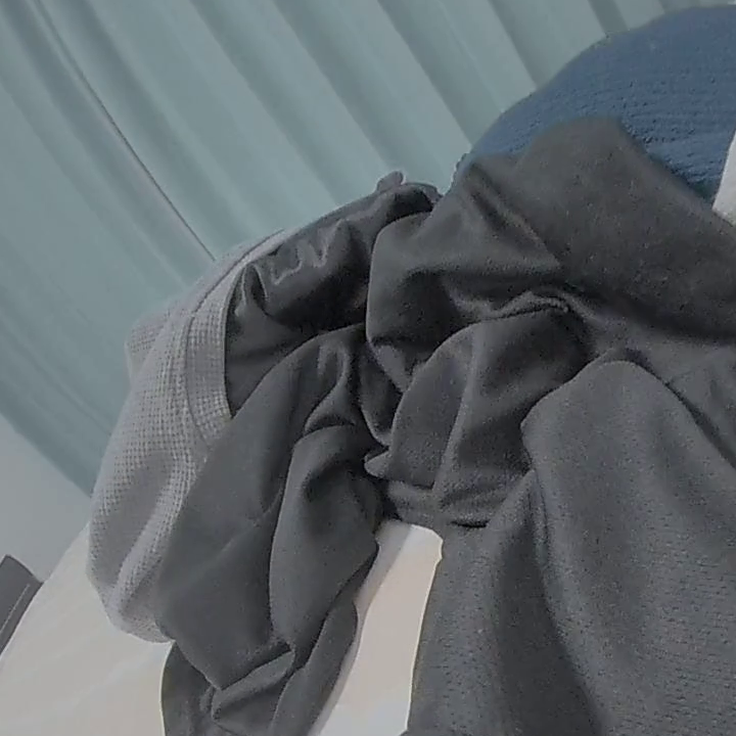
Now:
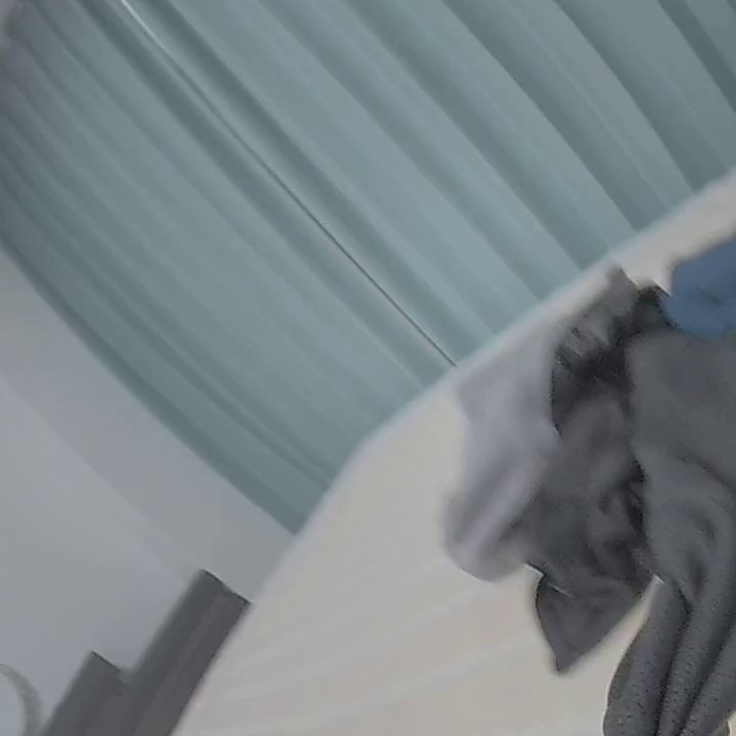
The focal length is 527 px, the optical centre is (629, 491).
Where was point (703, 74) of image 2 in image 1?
[592, 19]
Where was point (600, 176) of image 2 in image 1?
[459, 121]
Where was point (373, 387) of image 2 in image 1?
hidden
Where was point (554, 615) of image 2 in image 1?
out of view
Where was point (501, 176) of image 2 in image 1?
[347, 110]
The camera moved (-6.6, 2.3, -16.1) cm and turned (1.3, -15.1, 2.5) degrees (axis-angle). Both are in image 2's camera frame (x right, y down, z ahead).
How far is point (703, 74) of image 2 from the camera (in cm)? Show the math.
Match in image 1: (592, 19)
Lens distortion: too large to triangulate
Depth ≈ 110.5 cm
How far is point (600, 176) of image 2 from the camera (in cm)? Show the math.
Match in image 1: (459, 121)
Lens distortion: too large to triangulate
Depth ≈ 130.9 cm
